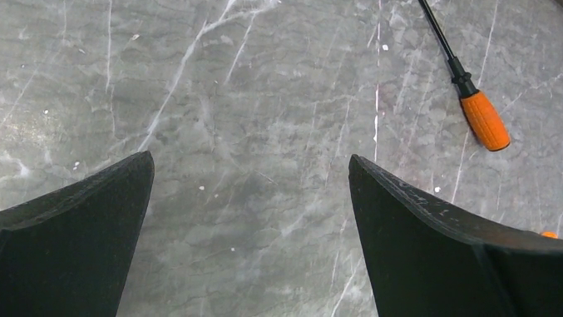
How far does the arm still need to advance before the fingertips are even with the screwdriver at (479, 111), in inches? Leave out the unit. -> 6.1
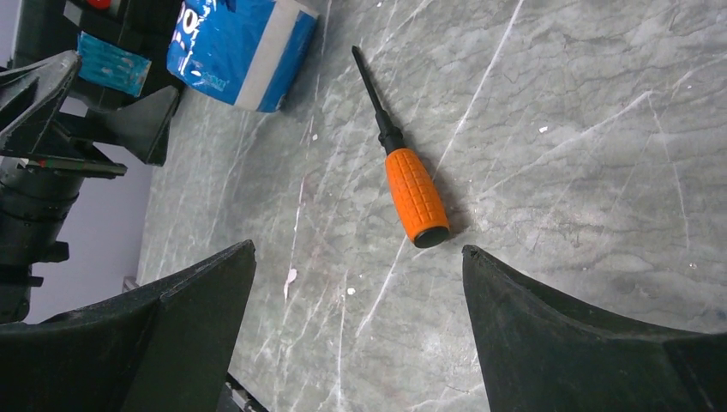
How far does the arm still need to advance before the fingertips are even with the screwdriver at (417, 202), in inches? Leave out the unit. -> 2.3
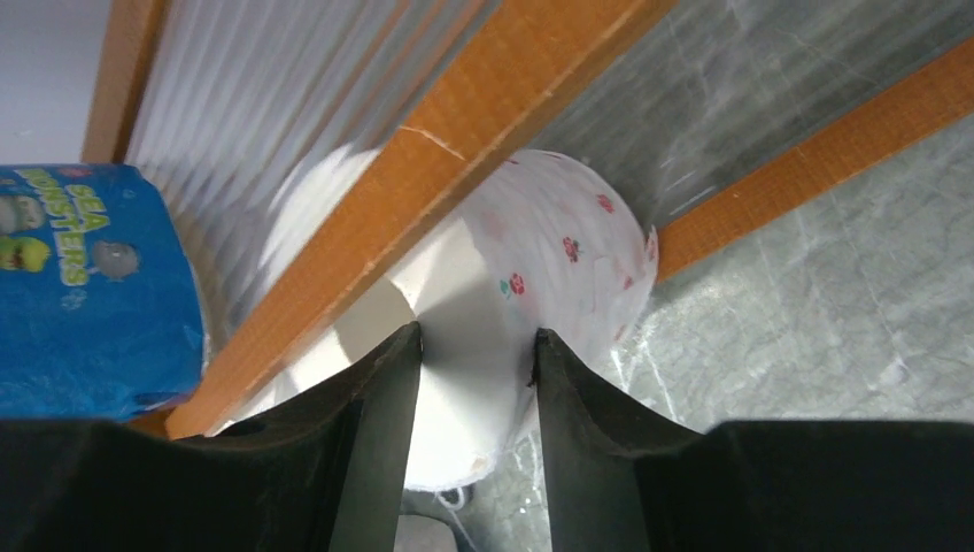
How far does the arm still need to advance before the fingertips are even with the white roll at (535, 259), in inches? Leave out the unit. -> 0.7
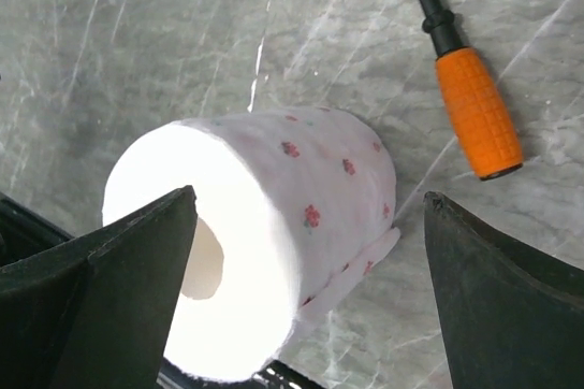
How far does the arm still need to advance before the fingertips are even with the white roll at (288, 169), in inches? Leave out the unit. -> 1.2
